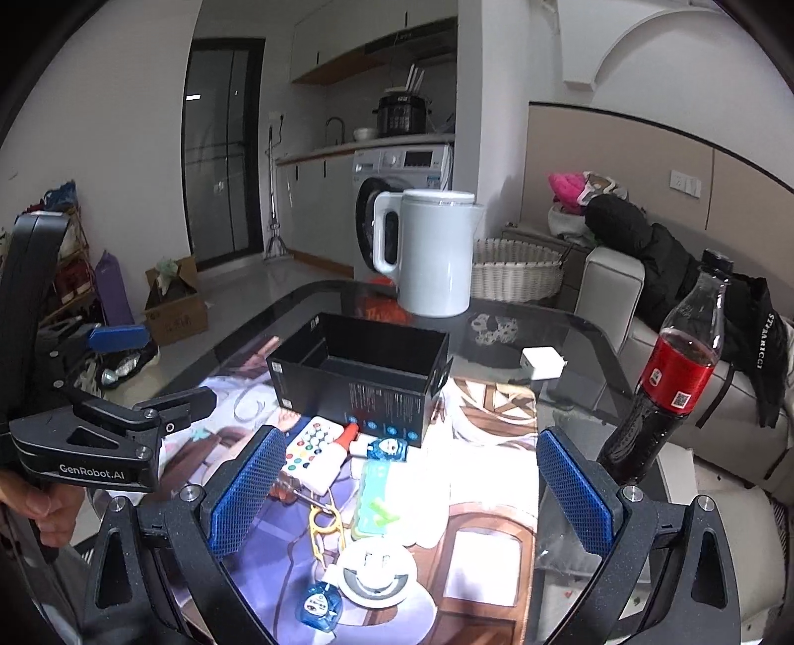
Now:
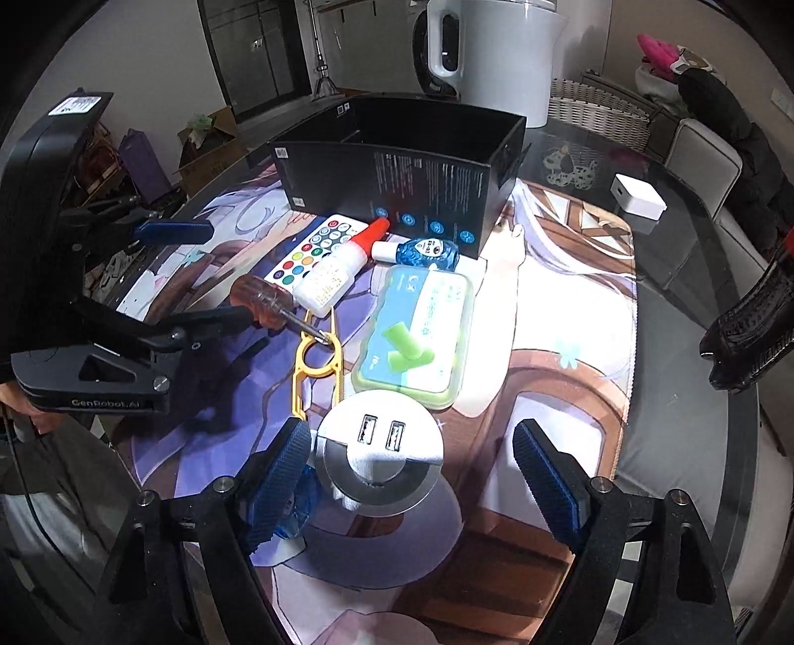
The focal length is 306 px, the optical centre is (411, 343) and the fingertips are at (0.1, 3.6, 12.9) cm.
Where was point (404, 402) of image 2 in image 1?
[387, 543]
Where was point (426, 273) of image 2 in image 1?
[389, 464]
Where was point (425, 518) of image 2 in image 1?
[411, 608]
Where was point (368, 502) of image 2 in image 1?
[375, 600]
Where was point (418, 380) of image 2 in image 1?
[392, 530]
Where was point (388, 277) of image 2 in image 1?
[364, 468]
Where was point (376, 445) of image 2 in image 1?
[374, 568]
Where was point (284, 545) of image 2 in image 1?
[319, 634]
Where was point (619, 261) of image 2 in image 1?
[524, 426]
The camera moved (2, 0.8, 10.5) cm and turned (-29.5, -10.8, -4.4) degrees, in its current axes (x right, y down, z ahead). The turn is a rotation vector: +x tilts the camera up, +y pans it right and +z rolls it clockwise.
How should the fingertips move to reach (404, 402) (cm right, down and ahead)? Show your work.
In image 1: (387, 543)
Lens distortion: too large to triangulate
Estimated depth ≈ 13.7 cm
Right of the camera = (x − centre x) × depth / focal length = (404 − 411) × 13.7 / 306 = -0.3 cm
Down from the camera = (y − centre y) × depth / focal length = (402 − 343) × 13.7 / 306 = 2.6 cm
Offset = (right, down, depth) − fingertips = (-0.3, 2.6, 13.7) − (0.1, 3.6, 12.9) = (-0.4, -1.0, 0.8) cm
Is that point where the fingertips would close? maybe
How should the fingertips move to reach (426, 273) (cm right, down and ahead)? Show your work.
In image 1: (389, 464)
Lens distortion: too large to triangulate
Estimated depth ≈ 17.3 cm
Right of the camera ≈ 0.9 cm
Down from the camera ≈ -4.1 cm
Offset = (right, down, depth) − fingertips = (0.9, -4.1, 17.3) − (0.1, 3.6, 12.9) = (0.8, -7.7, 4.4) cm
Is that point where the fingertips would close? no
